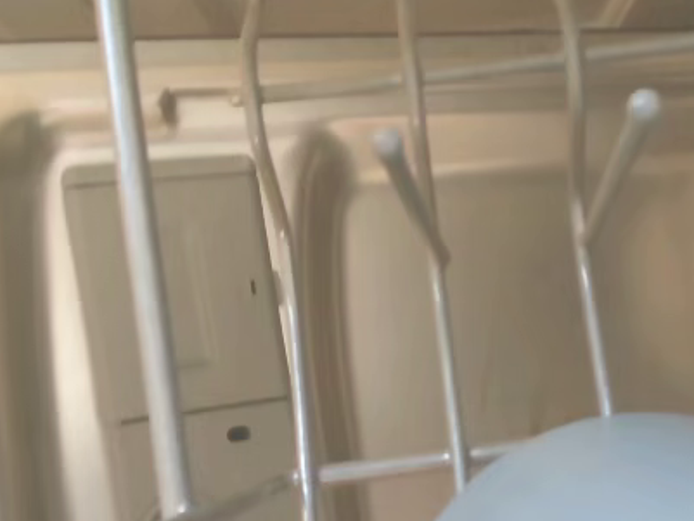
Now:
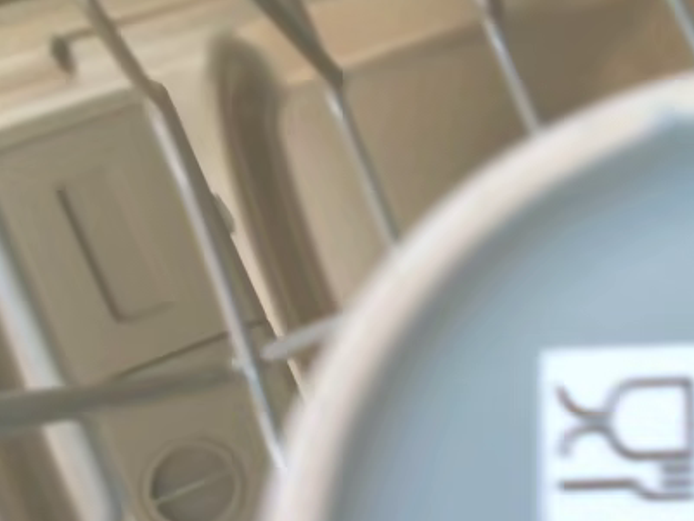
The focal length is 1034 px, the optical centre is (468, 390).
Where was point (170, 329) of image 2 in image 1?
[203, 384]
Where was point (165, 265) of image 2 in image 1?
[214, 324]
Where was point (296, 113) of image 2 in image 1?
[364, 208]
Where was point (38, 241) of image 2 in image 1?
[101, 273]
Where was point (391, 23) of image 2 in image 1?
[470, 148]
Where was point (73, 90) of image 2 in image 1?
[170, 144]
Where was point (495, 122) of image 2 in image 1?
[542, 258]
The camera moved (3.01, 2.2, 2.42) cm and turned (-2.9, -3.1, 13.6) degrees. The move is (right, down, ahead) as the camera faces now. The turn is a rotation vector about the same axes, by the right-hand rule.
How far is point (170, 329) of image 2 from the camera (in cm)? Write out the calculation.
Same point in image 1: (203, 384)
Lens distortion: small
Without the rotation = (203, 384) rotated by (2.9, 3.1, -13.6) degrees = (261, 388)
Shift in x = 261 - 170 = 91 px
Pixels from centre = 261 - 468 = -207 px
Depth = (focal length * move right - pixels from centre * move ahead) / shift = (1034 * 3.01 - (-207) * 2.42) / 91 = (3112.34 - (-500.94)) / 91 = 3613.28 / 91 = 39.7 cm
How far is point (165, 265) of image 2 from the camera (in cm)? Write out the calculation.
Same point in image 1: (214, 324)
Lens distortion: small
Without the rotation = (214, 324) rotated by (2.9, 3.1, -13.6) degrees = (257, 327)
Shift in x = 257 - 165 = 92 px
Pixels from centre = 257 - 468 = -211 px
Depth = (focal length * move right - pixels from centre * move ahead) / shift = (1034 * 3.01 - (-211) * 2.42) / 92 = (3112.34 - (-510.62)) / 92 = 3622.96 / 92 = 39.4 cm
